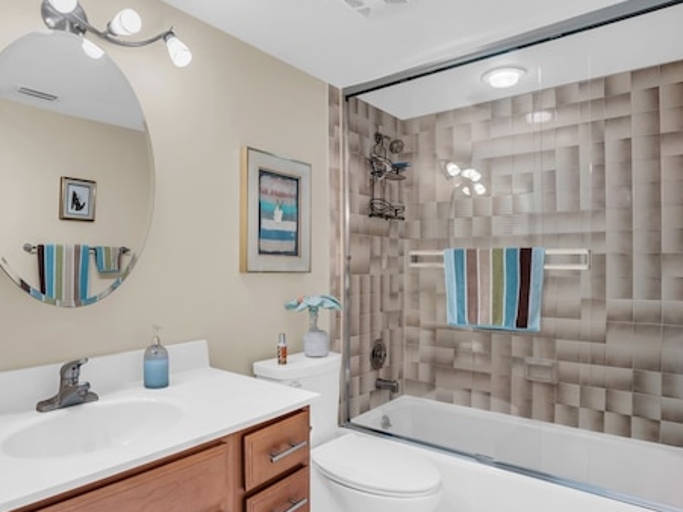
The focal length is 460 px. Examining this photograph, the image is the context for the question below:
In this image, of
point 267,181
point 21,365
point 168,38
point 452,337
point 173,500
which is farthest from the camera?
point 452,337

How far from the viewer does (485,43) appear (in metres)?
2.29

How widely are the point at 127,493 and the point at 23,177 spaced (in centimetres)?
95

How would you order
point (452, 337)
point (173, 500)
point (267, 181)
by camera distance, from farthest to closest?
point (452, 337) → point (267, 181) → point (173, 500)

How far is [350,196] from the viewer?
2.69 meters

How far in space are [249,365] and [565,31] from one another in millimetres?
2030

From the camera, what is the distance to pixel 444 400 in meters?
2.62

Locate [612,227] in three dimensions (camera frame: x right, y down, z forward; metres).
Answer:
(1.28, -0.13, 2.33)

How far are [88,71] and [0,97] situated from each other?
0.30m

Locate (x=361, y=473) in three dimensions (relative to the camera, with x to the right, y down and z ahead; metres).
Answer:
(0.07, 0.85, 1.80)

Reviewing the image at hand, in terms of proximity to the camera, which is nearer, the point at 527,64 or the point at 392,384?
the point at 527,64

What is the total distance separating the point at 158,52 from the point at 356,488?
1.82 metres

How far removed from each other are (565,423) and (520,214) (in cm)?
110

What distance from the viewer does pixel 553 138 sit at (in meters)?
2.36

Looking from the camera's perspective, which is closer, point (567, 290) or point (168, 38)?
point (168, 38)

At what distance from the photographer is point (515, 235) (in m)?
2.33

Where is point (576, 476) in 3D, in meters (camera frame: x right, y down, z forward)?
(1.05, 0.99, 2.15)

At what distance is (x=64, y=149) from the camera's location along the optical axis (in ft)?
4.56

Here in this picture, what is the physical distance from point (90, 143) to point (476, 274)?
181 centimetres

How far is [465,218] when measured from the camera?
2.46 meters

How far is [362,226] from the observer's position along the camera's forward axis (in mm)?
2710

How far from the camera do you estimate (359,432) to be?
2544 mm

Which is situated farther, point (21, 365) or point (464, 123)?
point (464, 123)
